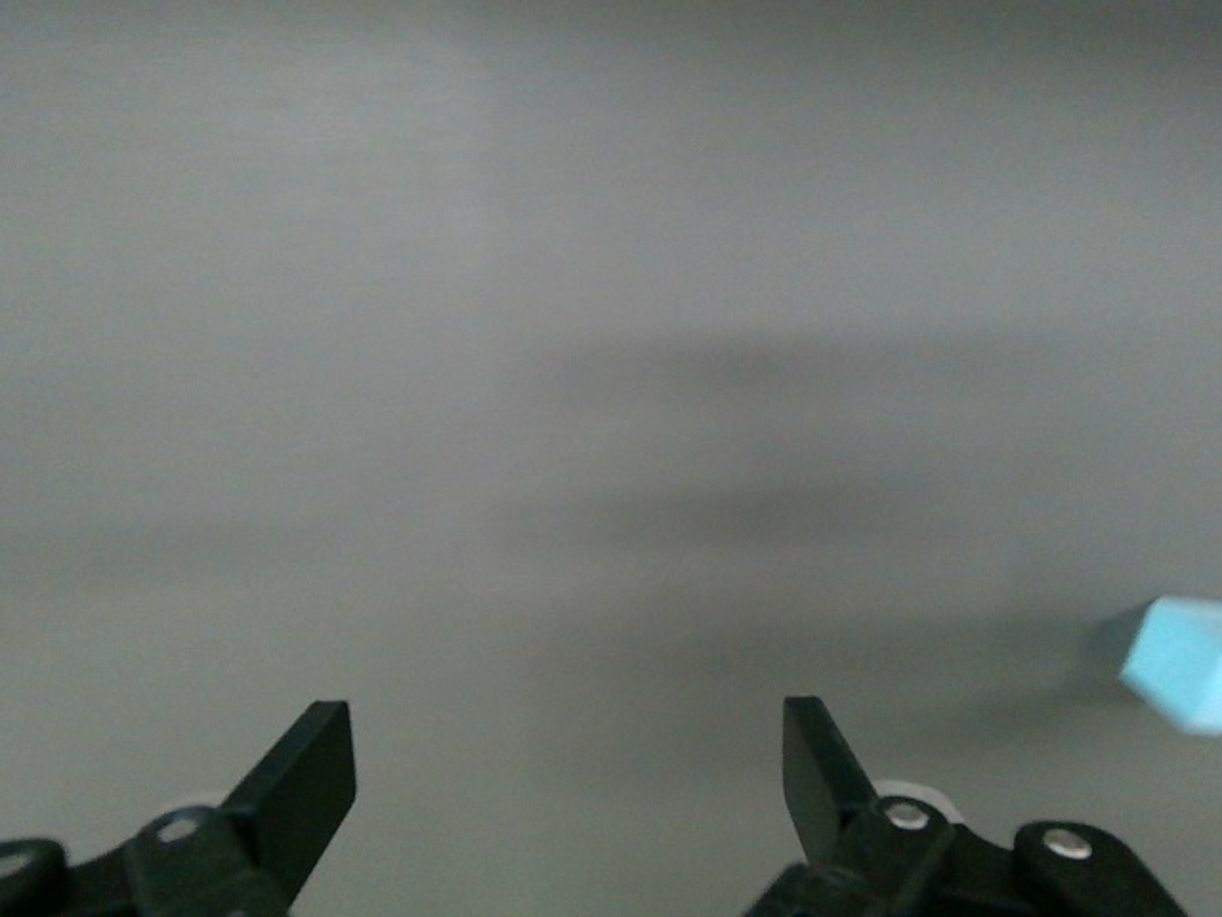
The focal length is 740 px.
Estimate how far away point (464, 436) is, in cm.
43.2
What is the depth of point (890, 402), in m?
0.441
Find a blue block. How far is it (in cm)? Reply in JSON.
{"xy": [1173, 667], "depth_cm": 48.4}
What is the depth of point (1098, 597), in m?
0.492
